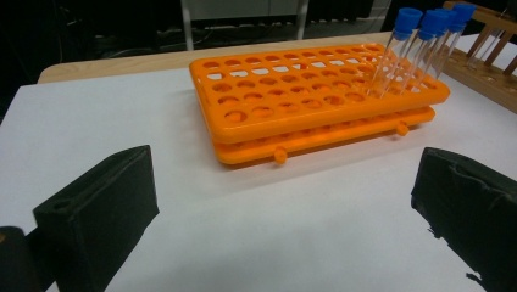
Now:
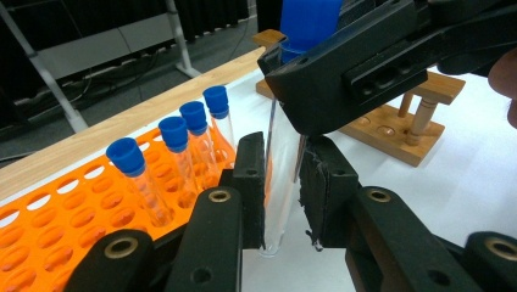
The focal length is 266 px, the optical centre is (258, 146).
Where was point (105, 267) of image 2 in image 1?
on the gripper
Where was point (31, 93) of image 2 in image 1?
[164, 28]
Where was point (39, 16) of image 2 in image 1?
out of view
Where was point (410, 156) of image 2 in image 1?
out of view
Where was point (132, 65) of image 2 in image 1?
[247, 29]
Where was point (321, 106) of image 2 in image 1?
moved
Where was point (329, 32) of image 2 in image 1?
moved
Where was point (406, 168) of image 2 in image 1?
out of view
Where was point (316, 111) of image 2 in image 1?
moved
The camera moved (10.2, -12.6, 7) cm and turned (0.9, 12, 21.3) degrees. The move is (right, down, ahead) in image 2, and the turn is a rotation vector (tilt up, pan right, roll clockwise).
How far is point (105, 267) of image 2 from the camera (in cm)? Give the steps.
Match in image 1: it moves with the camera, so can't triangulate
Estimated depth: about 5.2 cm
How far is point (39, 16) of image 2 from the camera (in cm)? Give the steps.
Match in image 1: out of view, so can't triangulate
Estimated depth: about 140.9 cm
